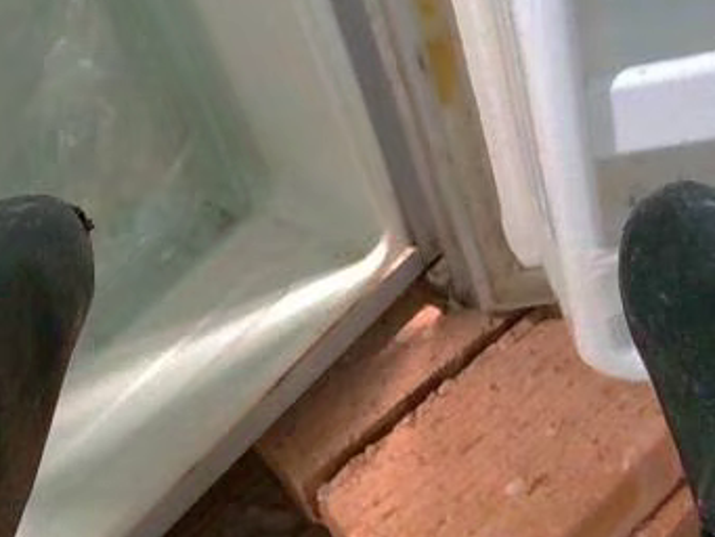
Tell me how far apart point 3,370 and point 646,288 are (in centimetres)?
6.8

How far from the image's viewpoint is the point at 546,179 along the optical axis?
236mm

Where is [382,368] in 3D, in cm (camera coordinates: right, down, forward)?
(1.3, 5.3, 45.8)

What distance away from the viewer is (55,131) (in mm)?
385

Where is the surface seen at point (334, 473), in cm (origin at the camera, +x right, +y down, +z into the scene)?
(-1.2, 10.3, 43.6)

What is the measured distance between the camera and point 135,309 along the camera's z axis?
0.461 metres

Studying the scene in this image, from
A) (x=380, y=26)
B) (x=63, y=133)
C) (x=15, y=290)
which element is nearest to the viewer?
(x=15, y=290)

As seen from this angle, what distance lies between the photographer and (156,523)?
15.65 inches

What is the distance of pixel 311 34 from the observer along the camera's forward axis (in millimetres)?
343

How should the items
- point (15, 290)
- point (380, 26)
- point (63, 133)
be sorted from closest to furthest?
point (15, 290) → point (380, 26) → point (63, 133)

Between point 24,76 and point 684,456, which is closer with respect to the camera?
point 684,456

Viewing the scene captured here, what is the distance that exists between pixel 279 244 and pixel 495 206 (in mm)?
145

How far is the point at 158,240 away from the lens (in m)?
0.455

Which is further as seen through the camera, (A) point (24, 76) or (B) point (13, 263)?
(A) point (24, 76)

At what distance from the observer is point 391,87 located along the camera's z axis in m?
0.338

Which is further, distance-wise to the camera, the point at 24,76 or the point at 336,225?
the point at 336,225

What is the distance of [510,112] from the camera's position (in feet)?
0.767

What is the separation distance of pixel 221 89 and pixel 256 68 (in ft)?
0.136

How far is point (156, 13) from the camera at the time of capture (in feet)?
1.287

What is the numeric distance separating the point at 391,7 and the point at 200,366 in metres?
0.214

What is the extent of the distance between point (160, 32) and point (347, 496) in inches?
9.59

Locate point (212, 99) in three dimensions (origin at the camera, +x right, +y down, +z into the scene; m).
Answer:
(-0.076, -0.088, 0.433)

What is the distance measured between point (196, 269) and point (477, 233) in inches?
6.79
